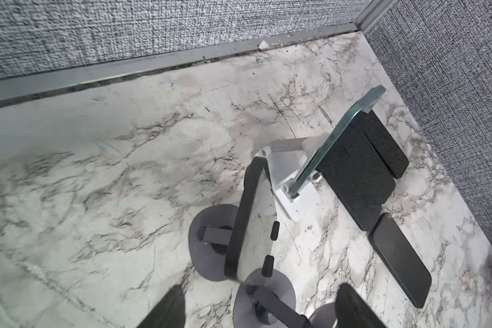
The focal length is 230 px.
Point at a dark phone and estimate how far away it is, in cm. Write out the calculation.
Position in the image: (388, 240)
Opposite edges: (377, 224), (426, 297)
Span in pixels = √((426 − 377)² + (297 − 224)²) = 88 px
Physical span ≈ 14.7 cm
Distance = focal length × physical span / span in pixels = 230 × 14.7 / 88 = 38.4 cm
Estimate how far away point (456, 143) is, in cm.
59.9
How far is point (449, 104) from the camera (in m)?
0.581
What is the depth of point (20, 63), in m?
0.249
